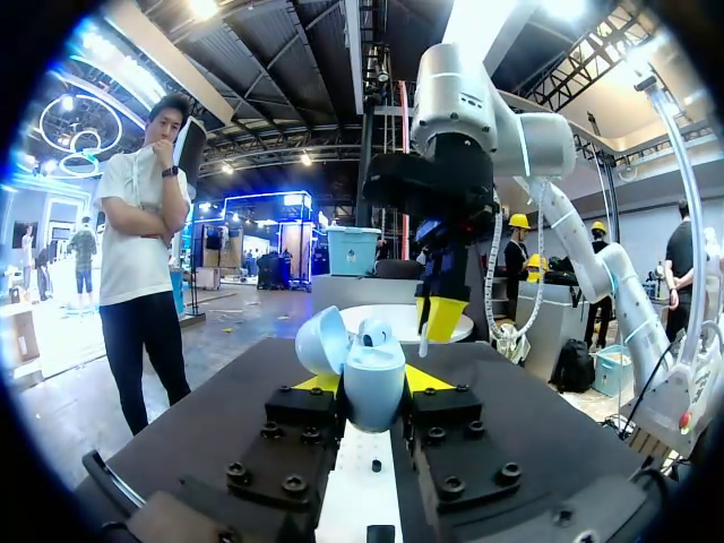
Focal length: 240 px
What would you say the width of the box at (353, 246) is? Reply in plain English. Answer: About 0.29 metres.
